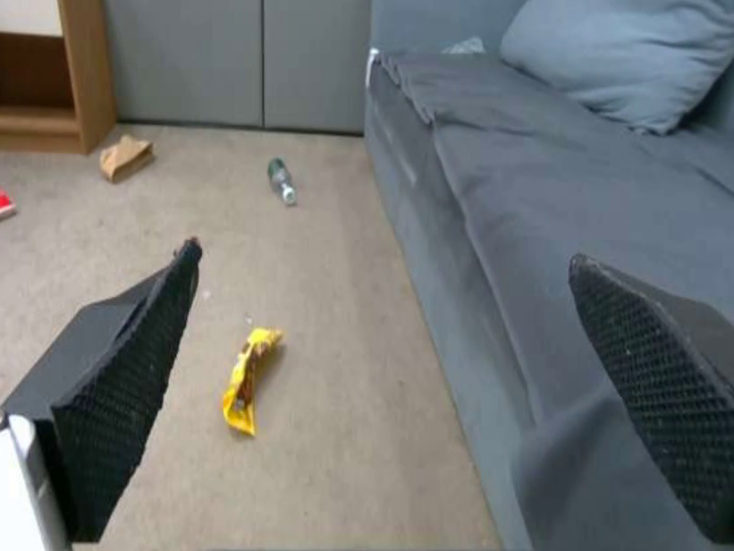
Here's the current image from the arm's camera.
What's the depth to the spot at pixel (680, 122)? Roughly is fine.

0.94m.

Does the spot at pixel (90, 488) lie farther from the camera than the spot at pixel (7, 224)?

Nope.

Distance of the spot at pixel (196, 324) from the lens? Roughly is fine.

0.80m.

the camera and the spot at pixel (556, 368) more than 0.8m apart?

Nope.

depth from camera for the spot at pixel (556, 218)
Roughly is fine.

0.49m.

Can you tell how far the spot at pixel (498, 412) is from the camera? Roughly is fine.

0.51m.

